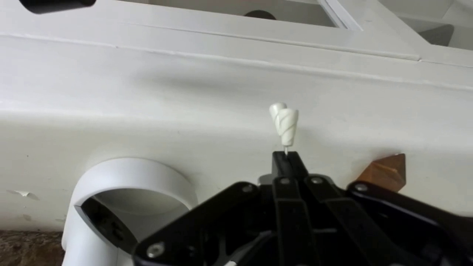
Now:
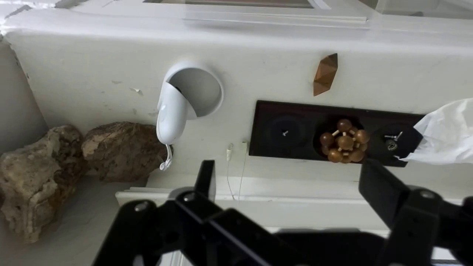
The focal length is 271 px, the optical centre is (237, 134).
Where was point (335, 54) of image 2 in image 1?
[402, 156]
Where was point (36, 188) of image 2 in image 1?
out of view
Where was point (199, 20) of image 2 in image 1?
[149, 69]
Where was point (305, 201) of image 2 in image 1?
out of view
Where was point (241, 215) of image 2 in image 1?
on the gripper
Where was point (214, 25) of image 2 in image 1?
[178, 84]
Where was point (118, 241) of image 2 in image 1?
on the gripper
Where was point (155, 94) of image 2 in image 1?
[62, 196]
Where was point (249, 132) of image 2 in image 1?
hidden
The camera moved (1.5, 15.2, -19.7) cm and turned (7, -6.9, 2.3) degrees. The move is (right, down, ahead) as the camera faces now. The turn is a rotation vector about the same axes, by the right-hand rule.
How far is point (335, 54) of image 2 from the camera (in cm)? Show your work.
Match in image 1: (402, 156)
Lens distortion: small
With the camera's turn undone = (402, 156) rotated by (-7, 6.9, -2.3) degrees = (456, 185)
Parallax in y = 185 - 54 = 131 px
Pixels from centre = 185 - 134 = 51 px
Depth = (focal length * move down - pixels from centre * move ahead) / parallax = (271 * 15.2 - 51 * (-19.7)) / 131 = (4119.2 - (-1004.7)) / 131 = 5123.9 / 131 = 39.1 cm
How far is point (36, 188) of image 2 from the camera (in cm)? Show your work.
Match in image 1: out of view, so can't triangulate
Depth by eye: about 39.2 cm
